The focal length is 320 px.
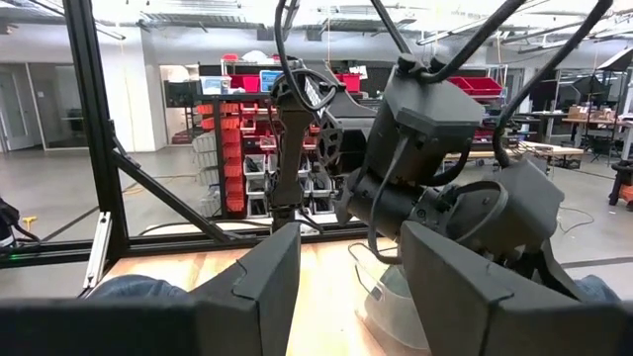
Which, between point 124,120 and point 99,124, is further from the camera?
point 124,120

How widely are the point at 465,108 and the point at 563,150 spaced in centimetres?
296.3

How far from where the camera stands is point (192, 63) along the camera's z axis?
514.2 centimetres

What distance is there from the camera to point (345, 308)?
20.35 inches

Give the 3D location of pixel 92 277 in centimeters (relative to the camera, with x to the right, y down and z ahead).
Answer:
(-42.2, 18.3, 59.4)

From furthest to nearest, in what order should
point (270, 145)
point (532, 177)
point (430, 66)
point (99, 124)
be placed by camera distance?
point (270, 145)
point (99, 124)
point (430, 66)
point (532, 177)

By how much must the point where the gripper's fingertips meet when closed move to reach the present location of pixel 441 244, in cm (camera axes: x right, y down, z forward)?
(2.2, -0.1, -2.5)

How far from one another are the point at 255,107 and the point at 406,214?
2.365 metres

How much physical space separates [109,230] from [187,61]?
16.977ft

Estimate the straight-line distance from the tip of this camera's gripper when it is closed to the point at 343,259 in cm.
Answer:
58.7

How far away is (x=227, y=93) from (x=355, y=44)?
3.455 metres

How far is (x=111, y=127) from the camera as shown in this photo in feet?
2.086

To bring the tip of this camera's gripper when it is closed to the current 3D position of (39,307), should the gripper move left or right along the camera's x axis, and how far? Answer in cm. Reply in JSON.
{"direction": "left", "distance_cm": 4.2}

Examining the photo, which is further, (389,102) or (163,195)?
(163,195)

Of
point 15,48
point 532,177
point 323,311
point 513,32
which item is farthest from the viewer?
point 513,32

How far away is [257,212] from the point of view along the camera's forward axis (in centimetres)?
263.8

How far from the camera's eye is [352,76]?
231.0 centimetres

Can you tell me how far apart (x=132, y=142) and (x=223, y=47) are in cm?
210.4

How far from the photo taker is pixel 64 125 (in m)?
5.179

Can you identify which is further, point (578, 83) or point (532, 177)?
point (578, 83)

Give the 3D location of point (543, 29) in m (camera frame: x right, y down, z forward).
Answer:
(3.630, -2.421, 5.097)

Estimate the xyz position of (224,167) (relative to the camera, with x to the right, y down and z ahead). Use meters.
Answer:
(-0.785, -0.100, 2.677)

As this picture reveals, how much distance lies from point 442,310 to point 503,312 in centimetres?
2.3

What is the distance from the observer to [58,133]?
5.166m

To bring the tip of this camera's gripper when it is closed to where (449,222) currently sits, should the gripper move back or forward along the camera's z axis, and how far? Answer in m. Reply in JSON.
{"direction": "forward", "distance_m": 0.127}

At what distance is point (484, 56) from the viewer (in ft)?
17.470

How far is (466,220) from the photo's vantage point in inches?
8.74
